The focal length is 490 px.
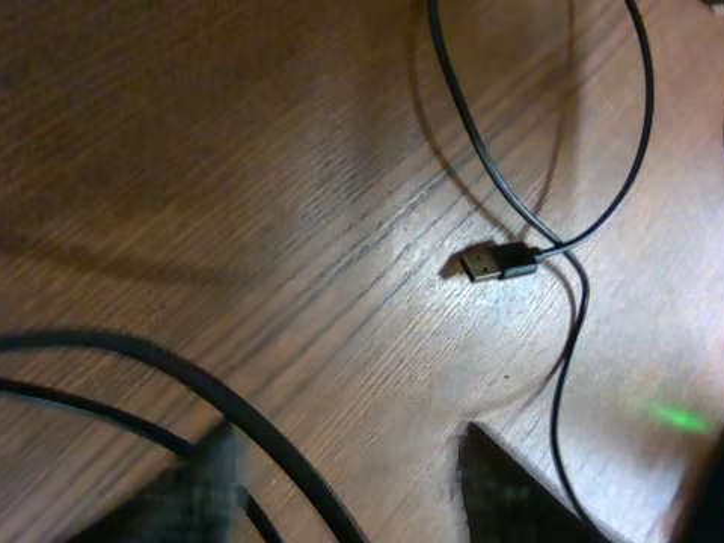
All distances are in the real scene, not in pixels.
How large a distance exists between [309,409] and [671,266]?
253 millimetres

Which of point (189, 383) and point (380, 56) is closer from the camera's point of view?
point (189, 383)

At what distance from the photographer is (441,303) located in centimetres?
19.3

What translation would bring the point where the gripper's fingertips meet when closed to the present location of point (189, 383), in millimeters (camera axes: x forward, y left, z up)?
(44, 48, 2)

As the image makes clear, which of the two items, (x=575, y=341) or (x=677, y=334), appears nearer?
(x=575, y=341)

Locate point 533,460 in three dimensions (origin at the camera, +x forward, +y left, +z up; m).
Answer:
(0.236, -0.083, -0.092)

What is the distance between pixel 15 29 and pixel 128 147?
3.3 centimetres

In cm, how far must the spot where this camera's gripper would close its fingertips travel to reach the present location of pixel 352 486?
9.2

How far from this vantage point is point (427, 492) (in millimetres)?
197

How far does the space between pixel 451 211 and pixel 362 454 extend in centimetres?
9.7

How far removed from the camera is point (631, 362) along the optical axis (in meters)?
0.282

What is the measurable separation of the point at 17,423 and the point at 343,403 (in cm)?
9.4

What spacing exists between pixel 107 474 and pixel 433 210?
0.135 m

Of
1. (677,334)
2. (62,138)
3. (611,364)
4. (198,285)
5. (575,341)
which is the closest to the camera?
(62,138)

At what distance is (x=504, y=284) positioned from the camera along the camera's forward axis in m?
0.213

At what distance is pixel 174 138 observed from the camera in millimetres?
132

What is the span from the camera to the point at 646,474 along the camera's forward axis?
30.6 centimetres

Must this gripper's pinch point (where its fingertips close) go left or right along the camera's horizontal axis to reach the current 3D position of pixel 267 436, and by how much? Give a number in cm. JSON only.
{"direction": "left", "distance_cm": 2.9}

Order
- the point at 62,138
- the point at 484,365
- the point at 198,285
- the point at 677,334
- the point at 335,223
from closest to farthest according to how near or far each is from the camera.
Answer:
the point at 62,138 < the point at 198,285 < the point at 335,223 < the point at 484,365 < the point at 677,334

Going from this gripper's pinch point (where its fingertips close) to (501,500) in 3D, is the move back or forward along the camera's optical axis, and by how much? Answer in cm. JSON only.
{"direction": "back", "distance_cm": 2.6}

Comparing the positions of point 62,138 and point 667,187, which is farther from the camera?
point 667,187

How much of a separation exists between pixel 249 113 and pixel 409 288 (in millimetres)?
83

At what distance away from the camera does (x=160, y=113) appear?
12.9 cm

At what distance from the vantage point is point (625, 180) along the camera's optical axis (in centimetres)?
26.0

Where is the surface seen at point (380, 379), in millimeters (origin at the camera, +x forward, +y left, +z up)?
(179, -7, -39)

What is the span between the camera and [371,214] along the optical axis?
6.70 inches

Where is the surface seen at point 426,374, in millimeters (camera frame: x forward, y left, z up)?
(191, -25, -40)
